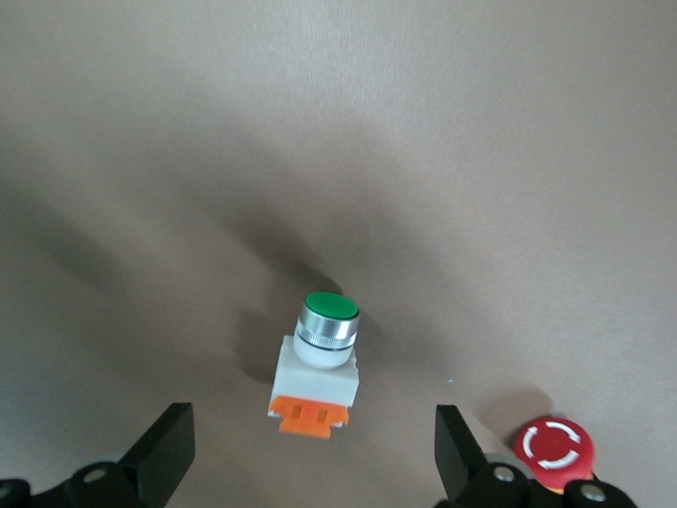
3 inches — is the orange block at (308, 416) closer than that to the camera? no
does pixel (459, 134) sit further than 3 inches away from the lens yes
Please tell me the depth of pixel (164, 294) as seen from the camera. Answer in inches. 7.8 inches
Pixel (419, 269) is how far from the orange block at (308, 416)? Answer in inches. 3.4 inches
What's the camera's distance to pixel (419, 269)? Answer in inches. 7.9 inches
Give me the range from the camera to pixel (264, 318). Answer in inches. 8.1 inches
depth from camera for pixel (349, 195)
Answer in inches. 7.3 inches
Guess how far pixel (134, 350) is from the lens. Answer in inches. 8.2 inches
